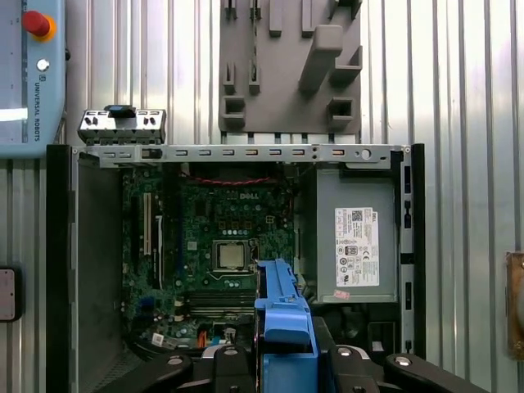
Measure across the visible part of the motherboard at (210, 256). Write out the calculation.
True size ≈ 23.9 cm
Opposite edges: (123, 256), (293, 257)
Size in pixels = √((293 - 123)² + (257 - 256)²) = 170 px
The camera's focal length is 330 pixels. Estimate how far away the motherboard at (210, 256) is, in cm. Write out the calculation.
Distance from the camera = focal length × true size / size in pixels = 330 × 23.9 / 170 = 46.4 cm
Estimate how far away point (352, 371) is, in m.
0.10
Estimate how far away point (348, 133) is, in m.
0.47
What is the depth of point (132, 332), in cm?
42.6
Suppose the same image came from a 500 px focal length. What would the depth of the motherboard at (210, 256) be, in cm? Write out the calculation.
Distance from the camera = focal length × true size / size in pixels = 500 × 23.9 / 170 = 70.3 cm
